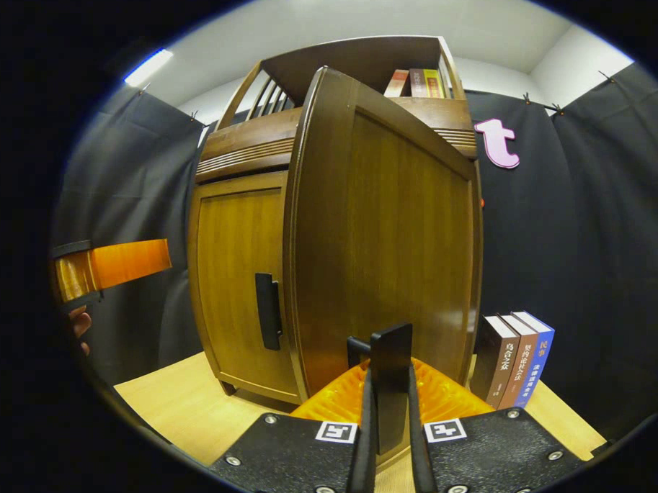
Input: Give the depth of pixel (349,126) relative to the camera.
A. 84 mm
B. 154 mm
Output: B
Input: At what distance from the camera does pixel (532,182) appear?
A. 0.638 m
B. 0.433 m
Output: A
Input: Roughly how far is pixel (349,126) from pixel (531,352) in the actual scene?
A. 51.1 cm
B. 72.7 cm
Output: A
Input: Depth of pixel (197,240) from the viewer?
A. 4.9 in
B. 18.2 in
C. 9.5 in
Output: B
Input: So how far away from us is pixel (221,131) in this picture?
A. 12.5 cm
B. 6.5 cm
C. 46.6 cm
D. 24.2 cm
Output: C
